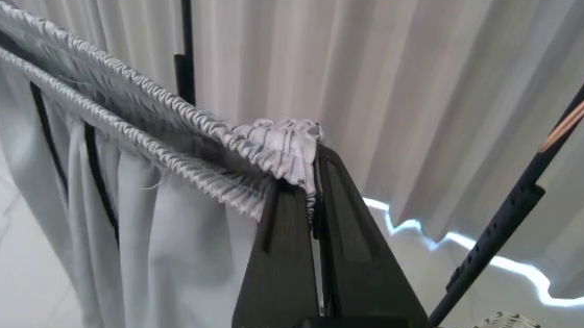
Estimate how far from the lens pixel x=357, y=115 is. Give it in m.
1.318
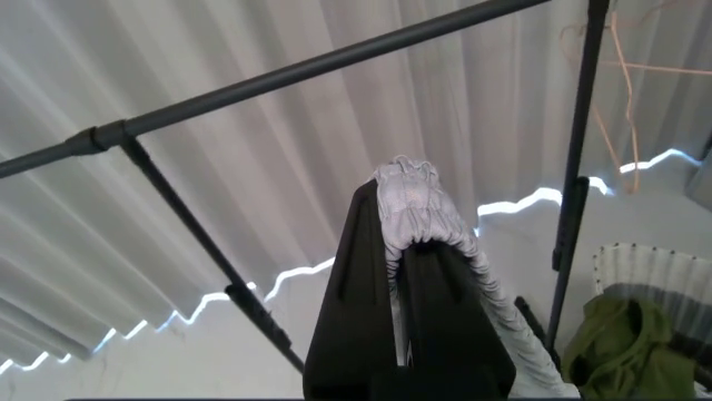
Estimate how far from the lens pixel x=518, y=111 is. Give it in m.
1.312
